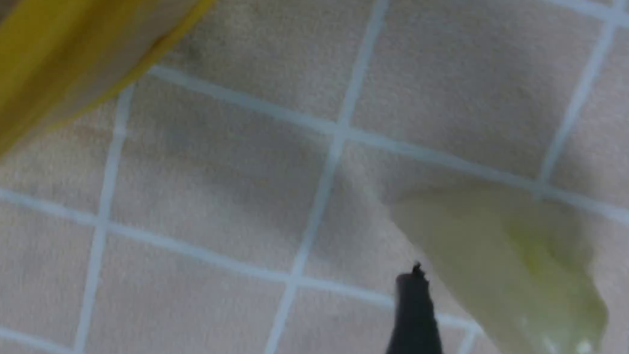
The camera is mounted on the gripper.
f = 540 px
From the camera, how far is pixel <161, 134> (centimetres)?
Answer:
12.3
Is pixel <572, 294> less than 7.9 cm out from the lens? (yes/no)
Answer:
No.
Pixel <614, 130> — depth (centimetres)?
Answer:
12.0
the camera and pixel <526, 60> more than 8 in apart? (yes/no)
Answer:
No.
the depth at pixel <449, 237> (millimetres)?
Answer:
125
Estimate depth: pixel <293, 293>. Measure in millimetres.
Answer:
135
